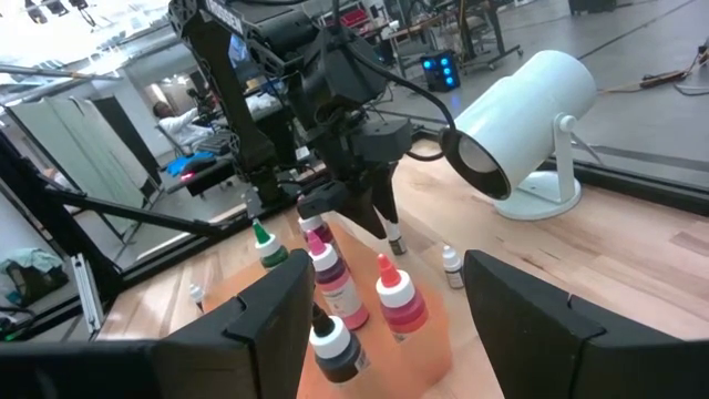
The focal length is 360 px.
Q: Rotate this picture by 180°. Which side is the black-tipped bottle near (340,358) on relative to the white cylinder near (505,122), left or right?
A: right
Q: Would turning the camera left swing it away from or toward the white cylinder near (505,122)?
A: away from
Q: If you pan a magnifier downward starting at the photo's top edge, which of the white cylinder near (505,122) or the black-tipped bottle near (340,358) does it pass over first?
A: the white cylinder
